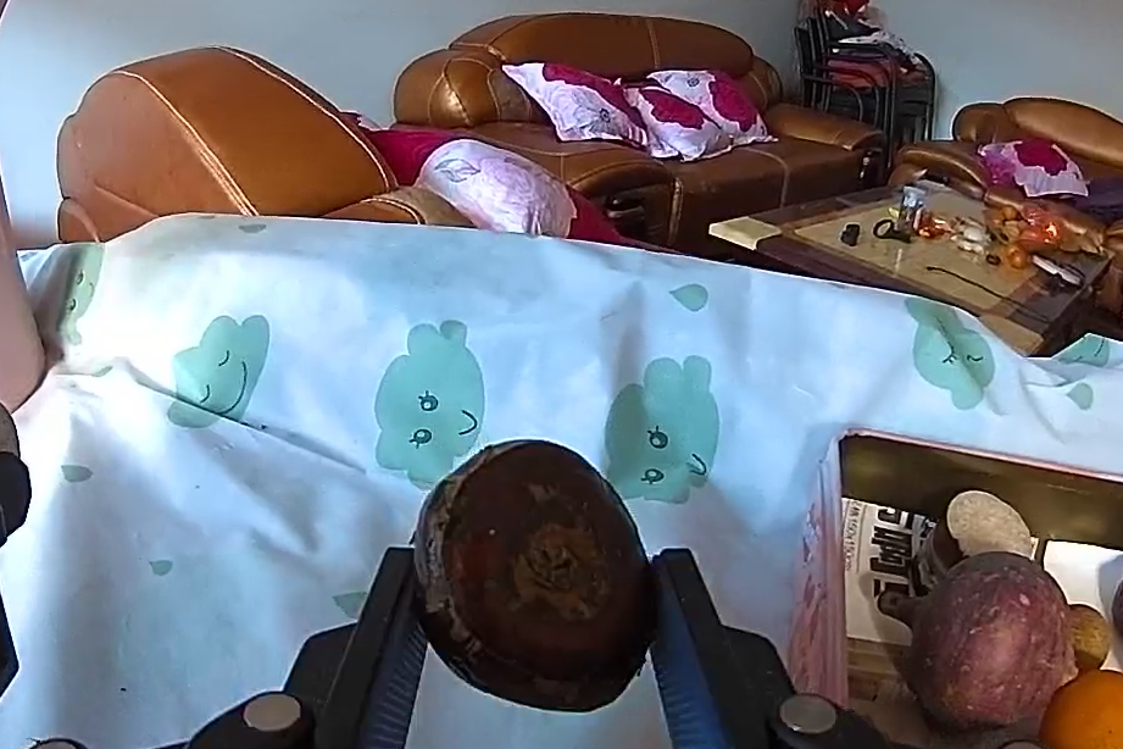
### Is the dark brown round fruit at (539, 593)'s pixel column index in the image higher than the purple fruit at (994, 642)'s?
No.

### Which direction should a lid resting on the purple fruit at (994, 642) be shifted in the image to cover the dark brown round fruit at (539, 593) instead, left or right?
Left.

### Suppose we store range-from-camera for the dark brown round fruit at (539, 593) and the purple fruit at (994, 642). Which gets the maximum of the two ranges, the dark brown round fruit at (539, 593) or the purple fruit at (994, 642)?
The purple fruit.

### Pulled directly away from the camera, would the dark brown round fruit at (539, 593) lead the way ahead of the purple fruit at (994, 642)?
No.

